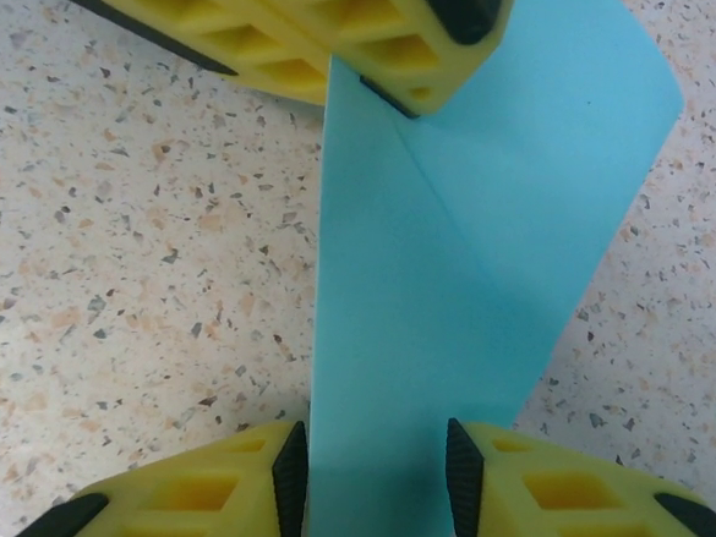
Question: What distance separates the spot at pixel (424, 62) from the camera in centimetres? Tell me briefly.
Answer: The depth is 7.1 cm.

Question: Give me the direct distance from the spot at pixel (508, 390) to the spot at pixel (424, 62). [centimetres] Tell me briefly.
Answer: That's roughly 7.8 cm.

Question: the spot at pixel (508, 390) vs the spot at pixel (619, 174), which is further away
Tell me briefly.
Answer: The spot at pixel (619, 174), I'd say.

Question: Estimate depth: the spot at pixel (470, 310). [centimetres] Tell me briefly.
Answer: Somewhere near 11.1 cm.

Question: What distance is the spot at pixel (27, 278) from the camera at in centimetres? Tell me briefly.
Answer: 10.0 cm or so.

